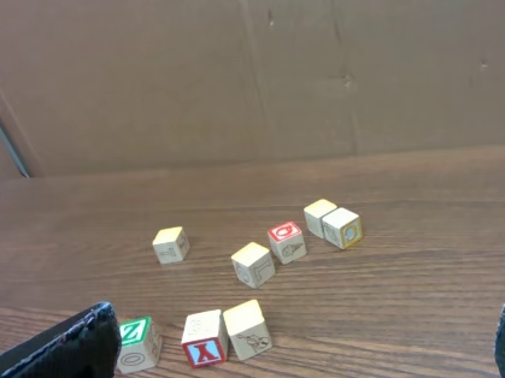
At a 20 mm opening, is the picture cube at (253, 263) narrow enough for the gripper fingers?
Nope
Would the red-faced cube at (286, 236) be too wide to fit between fingers spread 50 mm apart?
Nope
where is the picture cube at (253, 263) relative to the red-faced cube at (286, 236) in camera left/right, up/down, forward/back terms?
31 mm left, 22 mm down, 29 mm back
